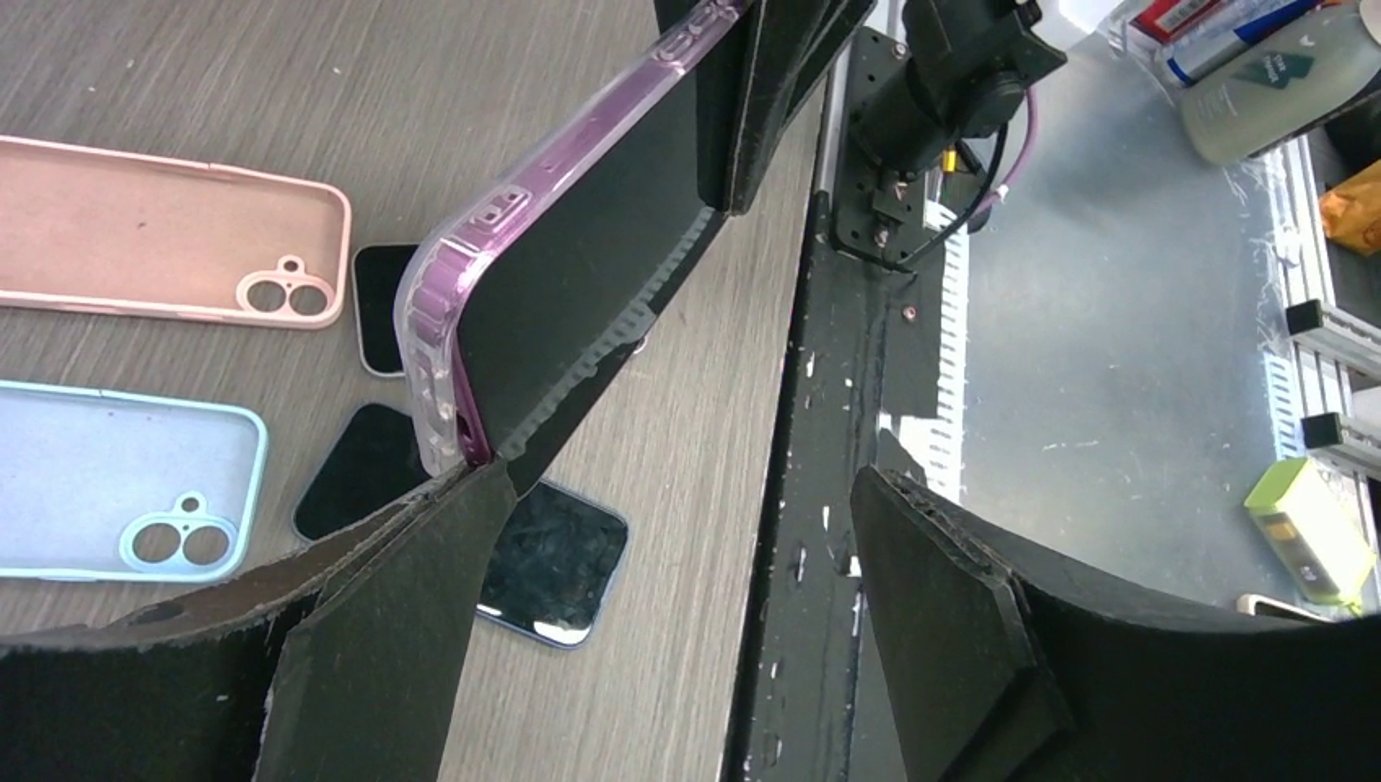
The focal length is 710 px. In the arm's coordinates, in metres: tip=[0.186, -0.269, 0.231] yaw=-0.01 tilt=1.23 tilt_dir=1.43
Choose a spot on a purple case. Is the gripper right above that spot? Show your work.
Purple case: pixel (453, 259)
Going straight down, the gripper lands at: (527, 566)
Offset right in the image ≈ -0.049 m
Offset up in the image ≈ 0.024 m
Image right, in the arm's axes = (cos(yaw), sin(yaw)) = (cos(-0.01), sin(-0.01)) = (1.000, -0.010)
Image up, in the arm's axes = (-sin(yaw), cos(yaw)) = (0.010, 1.000)
Move = offset right · image right + offset up · image up = -0.049 · (1.000, -0.010) + 0.024 · (0.010, 1.000) = (-0.049, 0.024) m
Goal = tip + move = (0.186, -0.269) + (-0.049, 0.024) = (0.137, -0.245) m
Distance to move = √((-0.049)² + 0.024²) = 0.055 m
Lined up (within 0.02 m)? 0.055 ≥ 0.02, so no
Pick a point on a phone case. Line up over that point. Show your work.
Phone case: pixel (127, 465)
Going straight down, the gripper lands at: (527, 566)
Offset right in the image ≈ -0.169 m
Offset up in the image ≈ 0.035 m
Image right, in the arm's axes = (cos(yaw), sin(yaw)) = (cos(-0.01), sin(-0.01)) = (1.000, -0.010)
Image up, in the arm's axes = (-sin(yaw), cos(yaw)) = (0.010, 1.000)
Move = offset right · image right + offset up · image up = -0.169 · (1.000, -0.010) + 0.035 · (0.010, 1.000) = (-0.169, 0.037) m
Goal = tip + move = (0.186, -0.269) + (-0.169, 0.037) = (0.017, -0.232) m
Distance to move = √((-0.169)² + 0.037²) = 0.173 m
Already lined up (within 0.02 m)? 0.173 ≥ 0.02, so no
